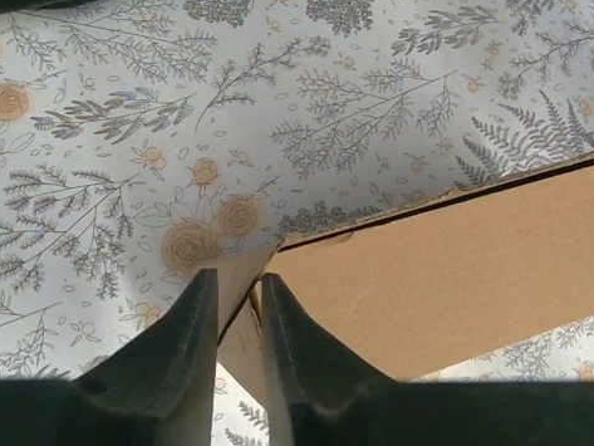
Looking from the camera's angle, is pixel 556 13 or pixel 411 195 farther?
pixel 556 13

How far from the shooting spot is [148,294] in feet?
1.173

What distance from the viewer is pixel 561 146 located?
0.469 meters

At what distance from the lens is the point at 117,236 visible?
1.171 ft

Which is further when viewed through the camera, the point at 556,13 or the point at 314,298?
the point at 556,13

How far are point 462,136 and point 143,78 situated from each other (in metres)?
0.253

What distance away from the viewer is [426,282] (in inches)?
8.49

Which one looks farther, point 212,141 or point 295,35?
point 295,35

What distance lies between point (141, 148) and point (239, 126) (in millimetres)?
73

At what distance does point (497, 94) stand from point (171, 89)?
0.268 m

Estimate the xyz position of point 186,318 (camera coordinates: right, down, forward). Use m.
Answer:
(-0.022, 0.019, 0.105)

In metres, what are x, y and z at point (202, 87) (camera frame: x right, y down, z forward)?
(-0.069, -0.099, 0.388)

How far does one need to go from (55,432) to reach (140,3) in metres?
0.405

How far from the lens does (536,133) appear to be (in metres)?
0.464

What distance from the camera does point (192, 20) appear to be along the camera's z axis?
393 millimetres

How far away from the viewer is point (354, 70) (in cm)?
42.5

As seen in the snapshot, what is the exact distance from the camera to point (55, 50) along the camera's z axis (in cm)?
36.2

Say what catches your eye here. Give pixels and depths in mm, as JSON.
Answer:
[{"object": "box", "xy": [531, 238], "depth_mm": 230}]
